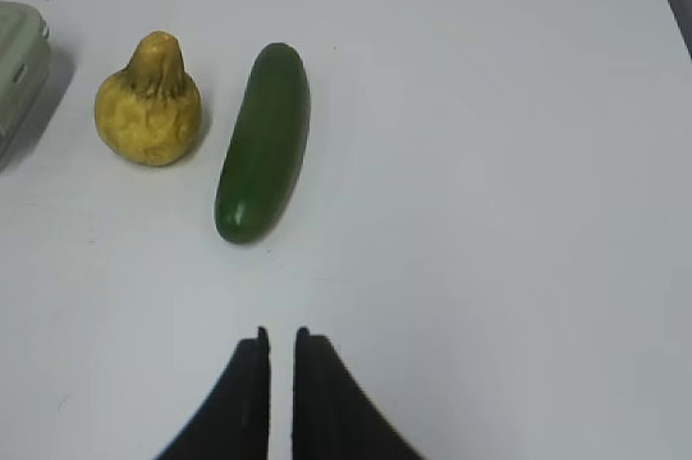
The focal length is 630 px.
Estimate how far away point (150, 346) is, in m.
0.367
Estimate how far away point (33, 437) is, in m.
0.337
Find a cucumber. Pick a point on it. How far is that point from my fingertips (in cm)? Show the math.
Where the fingertips would meet: pixel (279, 376), depth ≈ 12.1 cm
Cucumber: pixel (264, 156), depth ≈ 40.1 cm
Ahead = object depth - fingertip depth = 40.1 - 12.1 = 28.0 cm
Right of the fingertips ≈ -1.3 cm
Down from the fingertips ≈ -8.2 cm
Distance = √(ahead² + right² + down²) = √(28.0² + (-1.3)² + (-8.2)²) = 29.2 cm
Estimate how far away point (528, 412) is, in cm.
34.0
